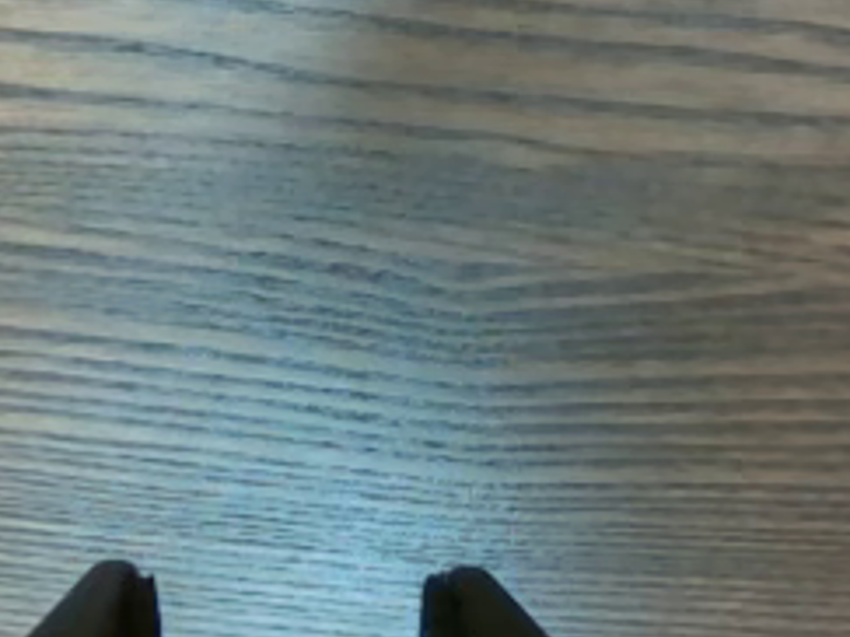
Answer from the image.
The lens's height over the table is 18.2 cm.
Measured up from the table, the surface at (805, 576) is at 0.0 cm.
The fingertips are 10.4 cm off the table.
